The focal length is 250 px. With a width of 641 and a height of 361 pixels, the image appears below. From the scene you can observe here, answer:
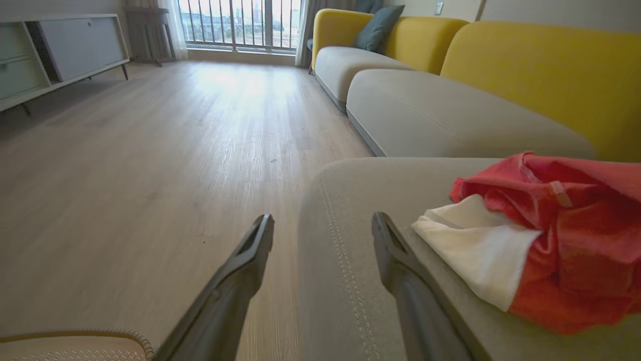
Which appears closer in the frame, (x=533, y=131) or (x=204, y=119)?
(x=533, y=131)

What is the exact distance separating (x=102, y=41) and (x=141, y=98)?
20.61 inches

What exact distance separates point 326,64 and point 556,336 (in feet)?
6.99

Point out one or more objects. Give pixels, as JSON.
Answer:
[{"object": "basket", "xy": [75, 343]}]

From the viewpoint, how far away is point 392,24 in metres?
2.08

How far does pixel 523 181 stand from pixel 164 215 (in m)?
0.90

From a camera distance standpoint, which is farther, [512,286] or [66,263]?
[66,263]

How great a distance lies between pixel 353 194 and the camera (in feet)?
1.24

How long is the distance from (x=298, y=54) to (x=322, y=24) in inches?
33.67

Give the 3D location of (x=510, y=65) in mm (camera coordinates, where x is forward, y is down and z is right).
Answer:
(1078, -505, 849)

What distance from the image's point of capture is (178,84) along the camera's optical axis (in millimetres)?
2049

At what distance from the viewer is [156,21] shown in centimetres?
248.3

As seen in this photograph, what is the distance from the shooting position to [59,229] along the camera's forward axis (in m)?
0.70

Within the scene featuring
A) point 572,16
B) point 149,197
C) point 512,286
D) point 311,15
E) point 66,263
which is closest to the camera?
point 512,286

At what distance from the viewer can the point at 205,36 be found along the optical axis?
3005 mm

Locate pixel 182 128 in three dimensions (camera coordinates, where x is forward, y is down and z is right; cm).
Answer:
(135.2, -27.8, -75.5)

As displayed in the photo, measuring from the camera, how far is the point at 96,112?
4.745 ft

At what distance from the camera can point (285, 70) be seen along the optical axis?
9.322ft
